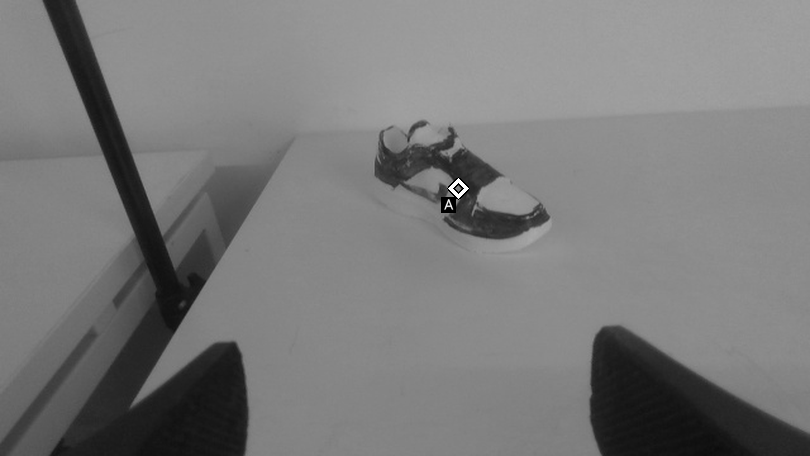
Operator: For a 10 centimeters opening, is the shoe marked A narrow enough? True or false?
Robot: true
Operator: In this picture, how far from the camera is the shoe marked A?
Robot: 42.3 centimeters
